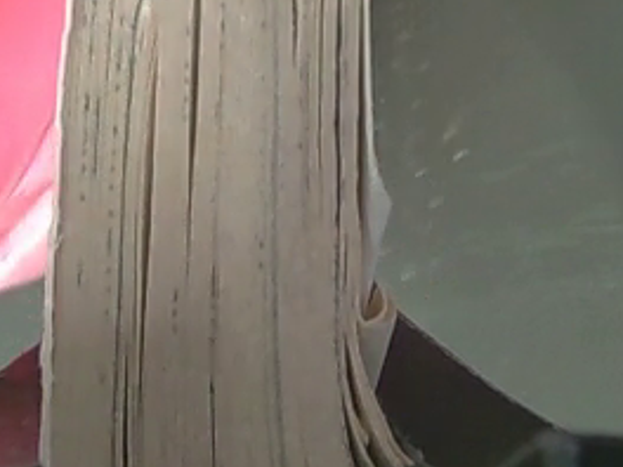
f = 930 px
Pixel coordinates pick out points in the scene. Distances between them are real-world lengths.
The distance from the spot at pixel 307,100 to the spot at pixel 423,121 is 12.3 inches.
From where the picture was taken, the spot at pixel 307,100 is about 3.1 inches away.
The vector from the spot at pixel 421,324 to the spot at pixel 130,126 has a length of 13.0 inches.
Between the spot at pixel 423,121 and the spot at pixel 64,406, the one that comes first in depth is the spot at pixel 64,406.
From the lens, the spot at pixel 130,126 is about 2.9 inches away.
The spot at pixel 251,36 sits 3.0 inches from the camera.
Judging by eye, the spot at pixel 71,173 is 2.9 inches from the camera.
The spot at pixel 421,324 is at a depth of 15.6 inches.
